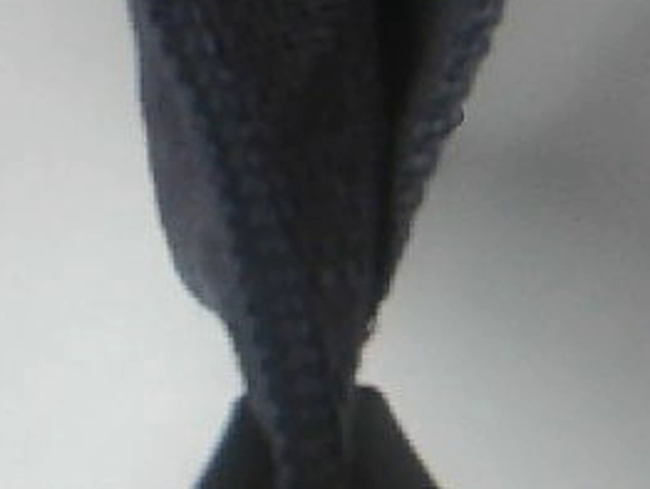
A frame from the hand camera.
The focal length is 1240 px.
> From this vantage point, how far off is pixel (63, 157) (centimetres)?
about 39.8 centimeters
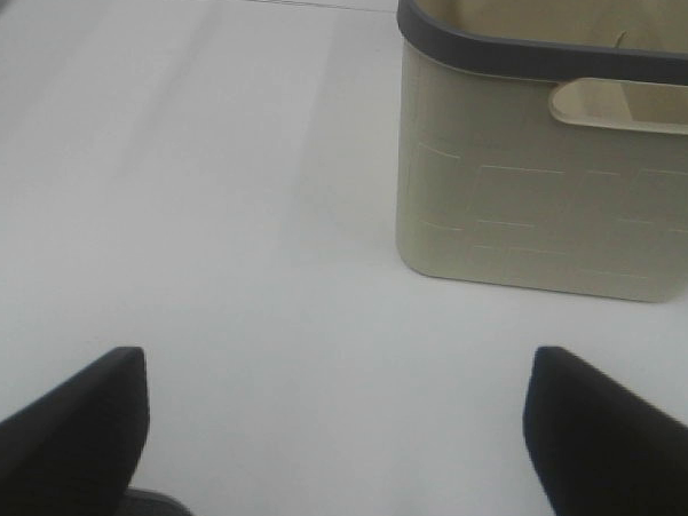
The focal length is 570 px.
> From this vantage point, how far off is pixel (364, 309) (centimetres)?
about 41.7 centimeters
